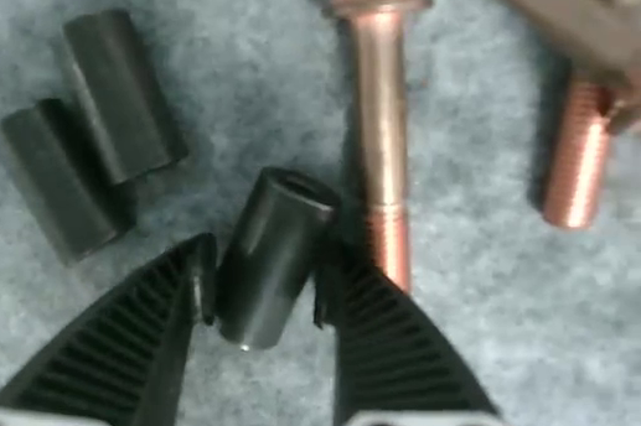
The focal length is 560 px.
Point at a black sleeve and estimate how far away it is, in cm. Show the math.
Location: (279, 228)
Edges: (230, 342), (306, 176)
Size in the image = √((306 − 230)² + (342 − 176)²) = 183 px
Physical size ≈ 3.6 cm
Depth = focal length × physical size / size in the image = 560 × 3.6 / 183 = 11.0 cm
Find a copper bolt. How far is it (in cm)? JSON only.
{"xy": [382, 99], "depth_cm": 10.5}
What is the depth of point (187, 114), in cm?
12.2
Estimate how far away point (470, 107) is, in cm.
10.9
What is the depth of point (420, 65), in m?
0.11
